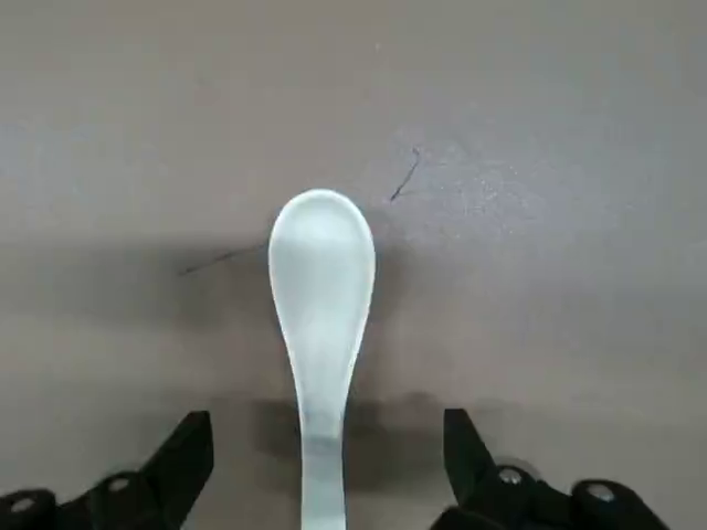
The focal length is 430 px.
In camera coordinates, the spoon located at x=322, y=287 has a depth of 14 cm.
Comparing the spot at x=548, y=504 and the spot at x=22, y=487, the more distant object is the spot at x=22, y=487.
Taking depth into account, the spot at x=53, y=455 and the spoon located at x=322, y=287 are 13 cm apart.
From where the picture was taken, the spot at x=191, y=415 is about 14 cm away.
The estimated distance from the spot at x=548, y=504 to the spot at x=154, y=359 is 14 cm.
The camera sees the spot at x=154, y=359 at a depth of 16 cm.
